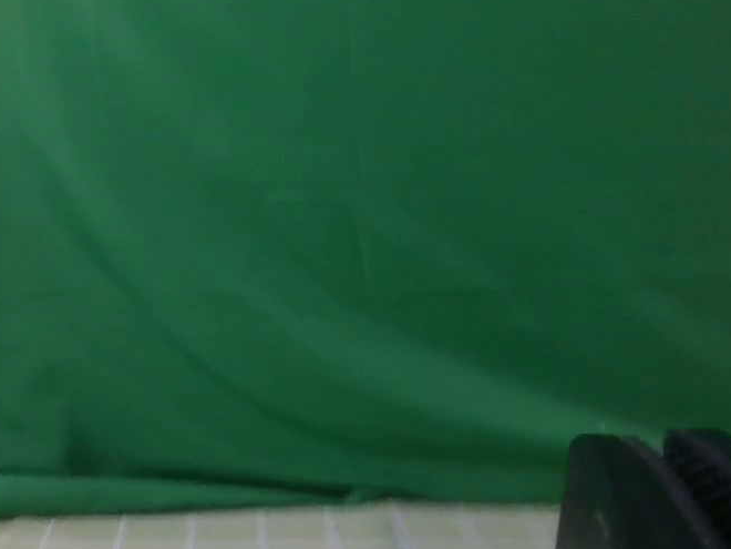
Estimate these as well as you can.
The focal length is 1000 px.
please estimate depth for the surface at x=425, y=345 74.4 cm
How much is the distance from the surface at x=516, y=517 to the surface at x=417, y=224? 22.2 cm
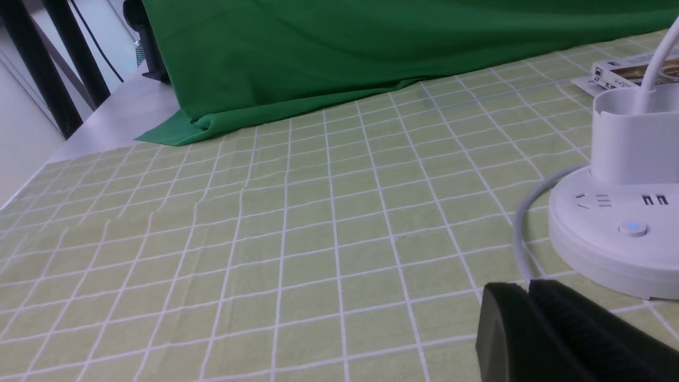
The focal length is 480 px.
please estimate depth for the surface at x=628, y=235 30.5 cm
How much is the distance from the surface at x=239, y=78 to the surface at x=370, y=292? 44.8 cm
